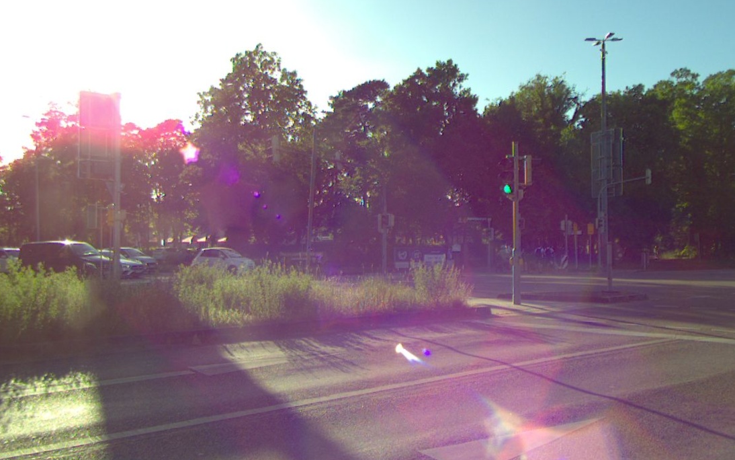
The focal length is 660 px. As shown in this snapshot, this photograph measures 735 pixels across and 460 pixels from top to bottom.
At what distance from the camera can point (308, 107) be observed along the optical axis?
59.5m

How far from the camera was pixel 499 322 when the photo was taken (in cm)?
1105

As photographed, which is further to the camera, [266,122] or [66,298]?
[266,122]

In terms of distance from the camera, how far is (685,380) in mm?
7071

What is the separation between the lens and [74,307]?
830 centimetres

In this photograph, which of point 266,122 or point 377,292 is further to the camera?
point 266,122

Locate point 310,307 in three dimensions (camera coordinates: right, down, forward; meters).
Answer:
(-0.95, 1.20, 10.59)

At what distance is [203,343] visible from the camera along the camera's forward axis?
8249 mm

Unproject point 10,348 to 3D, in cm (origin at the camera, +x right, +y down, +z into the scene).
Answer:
(-411, 131, 724)

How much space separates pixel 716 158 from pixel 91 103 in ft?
215

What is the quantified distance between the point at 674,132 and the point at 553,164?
60.5ft

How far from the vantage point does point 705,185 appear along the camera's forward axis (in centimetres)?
7262

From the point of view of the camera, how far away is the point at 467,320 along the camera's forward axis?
11192 mm

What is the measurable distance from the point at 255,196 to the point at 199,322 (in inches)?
1829

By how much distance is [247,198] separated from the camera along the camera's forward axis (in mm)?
54946

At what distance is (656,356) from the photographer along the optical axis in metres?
8.51

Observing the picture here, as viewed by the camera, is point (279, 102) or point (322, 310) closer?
point (322, 310)

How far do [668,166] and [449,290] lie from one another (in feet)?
206

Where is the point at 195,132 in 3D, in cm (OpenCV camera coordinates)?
(-1356, -741, 5102)

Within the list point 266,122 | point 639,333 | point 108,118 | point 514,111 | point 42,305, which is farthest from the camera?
point 514,111

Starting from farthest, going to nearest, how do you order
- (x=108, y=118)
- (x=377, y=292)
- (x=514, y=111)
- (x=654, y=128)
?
(x=654, y=128) > (x=514, y=111) > (x=108, y=118) > (x=377, y=292)

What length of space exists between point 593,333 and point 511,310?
311cm

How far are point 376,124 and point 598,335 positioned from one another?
181 ft
